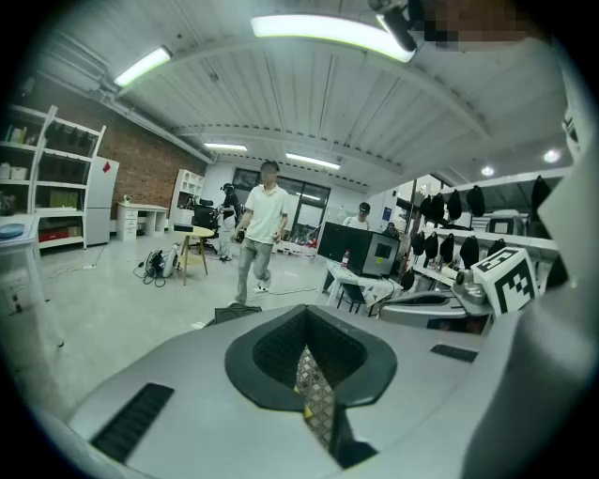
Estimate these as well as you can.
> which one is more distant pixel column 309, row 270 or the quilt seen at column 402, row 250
This photo doesn't show any quilt.
> Which is the closer of the two, pixel column 358, row 147 or the person seen at column 260, row 234?
The person seen at column 260, row 234 is closer to the camera.
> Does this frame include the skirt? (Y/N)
N
